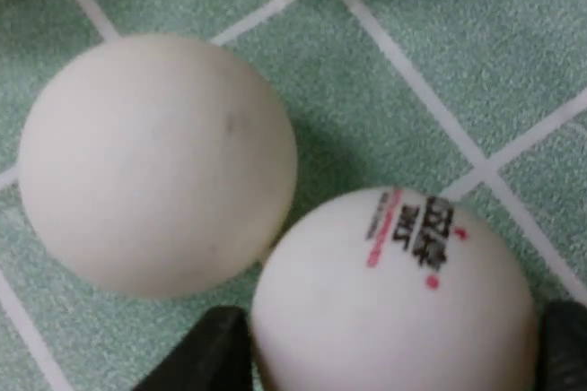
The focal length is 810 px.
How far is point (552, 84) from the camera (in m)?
0.143
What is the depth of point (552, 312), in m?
0.110
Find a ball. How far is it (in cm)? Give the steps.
Position in the image: (158, 147)
Endpoints: (18, 166), (297, 166)
Size in the image = 297 - 18 = 279 px
Physical size: about 3.9 cm
Depth = focal length * physical size / size in the image = 810 * 3.9 / 279 = 11.3 cm
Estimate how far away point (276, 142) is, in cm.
11.8
